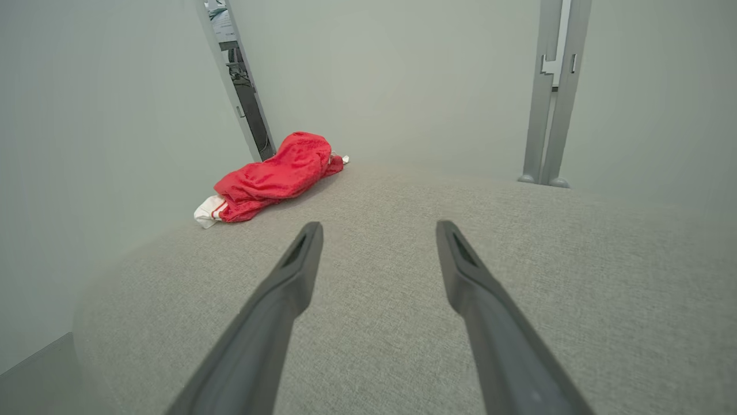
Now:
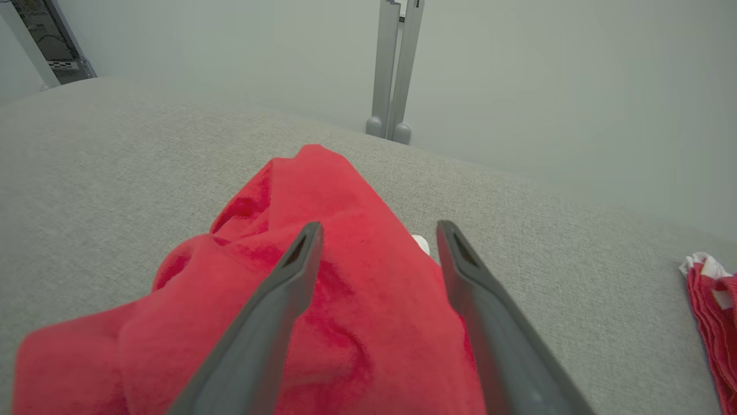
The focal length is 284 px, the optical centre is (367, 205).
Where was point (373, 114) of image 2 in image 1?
[524, 172]
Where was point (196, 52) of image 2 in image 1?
[360, 139]
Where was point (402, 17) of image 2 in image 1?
[555, 87]
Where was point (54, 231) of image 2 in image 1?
[343, 262]
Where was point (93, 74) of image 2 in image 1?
hidden
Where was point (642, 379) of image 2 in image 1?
out of view
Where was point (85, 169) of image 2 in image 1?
[343, 220]
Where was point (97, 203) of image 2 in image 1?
[364, 242]
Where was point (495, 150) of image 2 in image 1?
[677, 201]
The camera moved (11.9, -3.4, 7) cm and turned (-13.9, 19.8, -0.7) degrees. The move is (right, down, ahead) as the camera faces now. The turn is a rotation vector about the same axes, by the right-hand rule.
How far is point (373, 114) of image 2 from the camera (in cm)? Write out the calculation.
In image 1: (524, 172)
Lens distortion: small
With the camera's turn undone = (524, 172) rotated by (13.9, -19.8, 0.7) degrees = (418, 108)
Shift in x = 418 − 373 = 45 px
Pixels from centre = 418 − 367 = 51 px
Depth = (focal length × move right − pixels from centre × move ahead) ÷ shift = (284 × 11.9 − 51 × 7) ÷ 45 = (3379.6 − 357) ÷ 45 = 3022.6 ÷ 45 = 67.2 cm
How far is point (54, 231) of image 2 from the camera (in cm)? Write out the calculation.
In image 1: (343, 262)
Lens distortion: too large to triangulate
Depth by eye ≈ 21.3 cm
